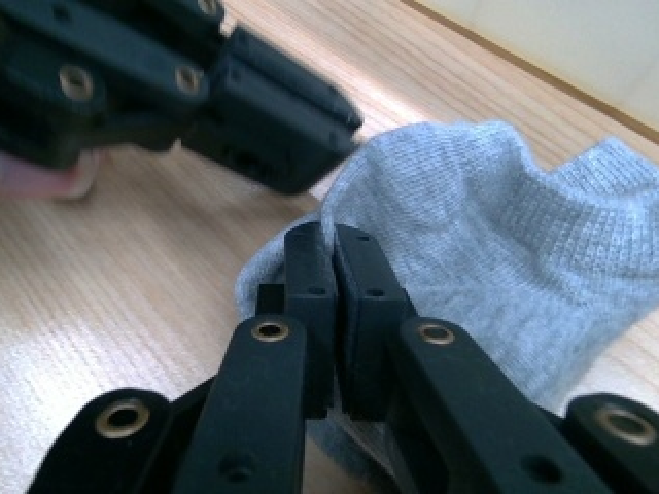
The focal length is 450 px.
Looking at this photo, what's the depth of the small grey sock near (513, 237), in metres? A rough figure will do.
About 0.09 metres.
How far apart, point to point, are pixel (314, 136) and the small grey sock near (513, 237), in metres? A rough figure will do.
About 0.05 metres.
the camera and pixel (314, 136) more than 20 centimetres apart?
No.
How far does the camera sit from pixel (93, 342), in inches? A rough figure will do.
About 4 inches.
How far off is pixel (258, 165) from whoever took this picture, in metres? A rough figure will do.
About 0.11 metres.
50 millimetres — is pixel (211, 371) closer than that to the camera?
No.
